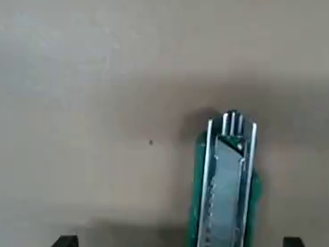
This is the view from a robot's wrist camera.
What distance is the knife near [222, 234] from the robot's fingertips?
19mm
